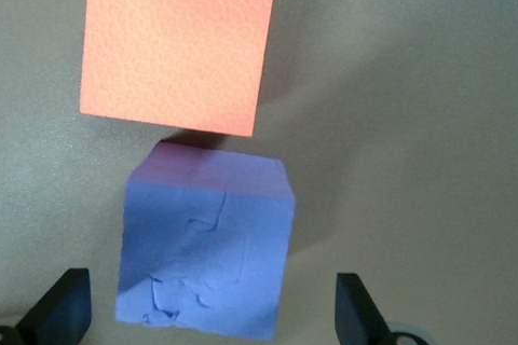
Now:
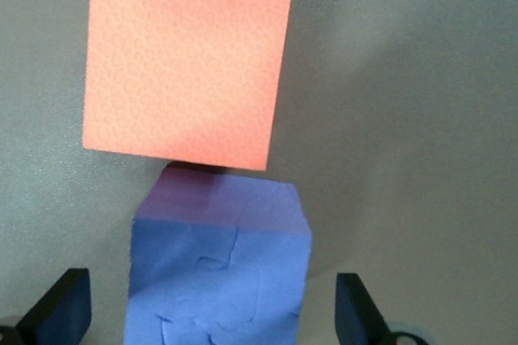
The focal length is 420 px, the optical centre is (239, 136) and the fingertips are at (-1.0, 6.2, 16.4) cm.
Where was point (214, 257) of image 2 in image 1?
[202, 219]
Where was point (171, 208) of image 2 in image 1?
[162, 174]
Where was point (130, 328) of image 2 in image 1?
[122, 288]
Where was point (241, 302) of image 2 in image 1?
[227, 263]
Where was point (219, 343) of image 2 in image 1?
[207, 303]
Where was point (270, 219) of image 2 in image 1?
[256, 186]
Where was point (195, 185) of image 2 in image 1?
[186, 157]
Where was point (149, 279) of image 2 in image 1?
[141, 241]
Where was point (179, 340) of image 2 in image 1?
[169, 299]
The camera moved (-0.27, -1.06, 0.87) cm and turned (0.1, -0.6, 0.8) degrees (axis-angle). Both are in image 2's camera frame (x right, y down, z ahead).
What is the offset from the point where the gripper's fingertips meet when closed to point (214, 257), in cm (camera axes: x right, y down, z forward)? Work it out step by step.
In image 1: (202, 219)
Lens distortion: small
With the camera's turn undone = (202, 219) rotated by (-0.1, 0.6, -0.8) degrees = (208, 220)
Disparity in y = 220 - 257 = -37 px
Pixels from centre = 220 - 136 = 84 px
Depth = (focal length * move down - pixels from centre * move ahead) / disparity = (420 * (-1.06) - 84 * 0.87) / (-37) = (-445.2 - 73.08) / (-37) = -518.28 / (-37) = 14.0 cm
Right of the camera = (x - centre x) * depth / focal length = (214 - 239) * 14.0 / 420 = -0.8 cm
Down from the camera = (y - centre y) * depth / focal length = (257 - 136) * 14.0 / 420 = 4.0 cm
Offset = (right, down, depth) - fingertips = (-0.8, 4.0, 14.0) - (-1.0, 6.2, 16.4) = (0.2, -2.2, -2.4) cm
If I closed now, would that point be between the fingertips? no
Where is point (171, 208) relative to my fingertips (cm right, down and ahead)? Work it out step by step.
In image 1: (162, 174)
Lens distortion: small
With the camera's turn undone = (162, 174) rotated by (-0.1, 0.6, -0.8) degrees = (167, 176)
Disparity in y = 176 - 208 = -32 px
Pixels from centre = 176 - 136 = 40 px
Depth = (focal length * move down - pixels from centre * move ahead) / disparity = (420 * (-1.06) - 40 * 0.87) / (-32) = (-445.2 - 34.8) / (-32) = -480 / (-32) = 15.0 cm
Right of the camera = (x - centre x) * depth / focal length = (171 - 239) * 15.0 / 420 = -2.4 cm
Down from the camera = (y - centre y) * depth / focal length = (208 - 136) * 15.0 / 420 = 2.6 cm
Offset = (right, down, depth) - fingertips = (-2.4, 2.6, 15.0) - (-1.0, 6.2, 16.4) = (-1.4, -3.6, -1.4) cm
If I closed now, would that point be between the fingertips? no
